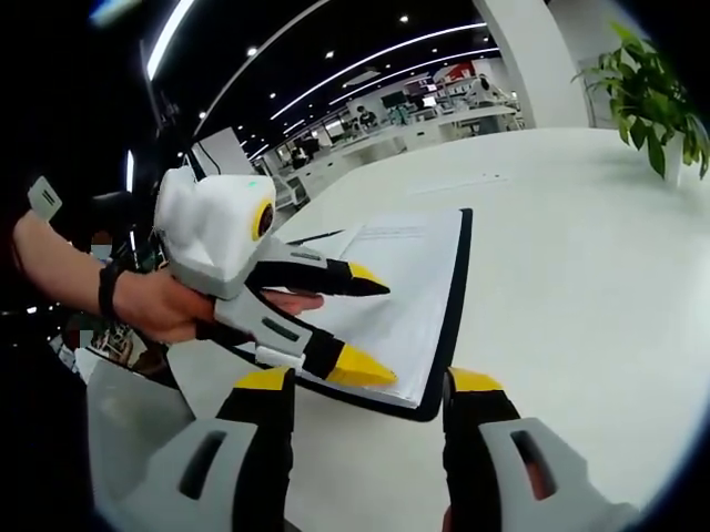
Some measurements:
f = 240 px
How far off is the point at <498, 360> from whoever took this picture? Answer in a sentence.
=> The depth of the point at <498, 360> is 151 mm.
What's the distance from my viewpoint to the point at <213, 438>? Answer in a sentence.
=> From where the picture was taken, the point at <213, 438> is about 47 mm away.
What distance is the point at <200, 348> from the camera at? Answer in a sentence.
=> The distance from the camera to the point at <200, 348> is 362 mm.
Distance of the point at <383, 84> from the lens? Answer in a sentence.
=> The scene depth at the point at <383, 84> is 4619 mm.
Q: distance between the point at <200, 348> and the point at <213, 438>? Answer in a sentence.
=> The point at <213, 438> lies at a distance from the point at <200, 348> of about 431 mm.
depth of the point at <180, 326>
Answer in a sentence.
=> The scene depth at the point at <180, 326> is 143 mm.
